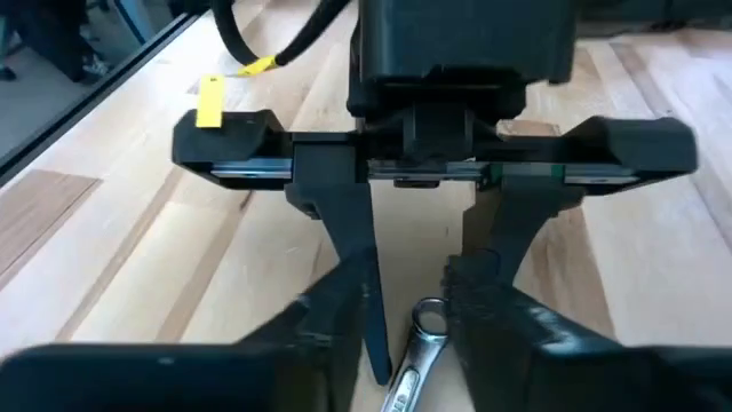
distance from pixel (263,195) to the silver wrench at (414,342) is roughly 4.4in
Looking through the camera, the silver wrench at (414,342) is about 5.9in away.
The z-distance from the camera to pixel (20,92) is 65.1in.
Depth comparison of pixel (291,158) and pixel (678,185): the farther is pixel (678,185).
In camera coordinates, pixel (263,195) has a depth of 8.0in.
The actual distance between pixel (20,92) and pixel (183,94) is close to 80.6in.
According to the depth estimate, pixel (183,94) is 10.5in from the camera.
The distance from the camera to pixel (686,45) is 13.1in.
